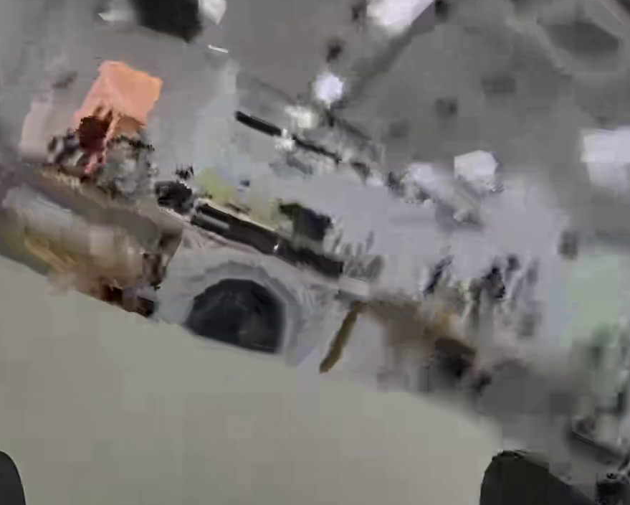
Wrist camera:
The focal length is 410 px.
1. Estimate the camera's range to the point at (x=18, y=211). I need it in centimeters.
167
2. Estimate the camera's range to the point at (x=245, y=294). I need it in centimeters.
146
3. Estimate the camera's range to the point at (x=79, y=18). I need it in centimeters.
477
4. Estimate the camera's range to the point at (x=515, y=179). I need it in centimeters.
668
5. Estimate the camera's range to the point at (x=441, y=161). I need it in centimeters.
857
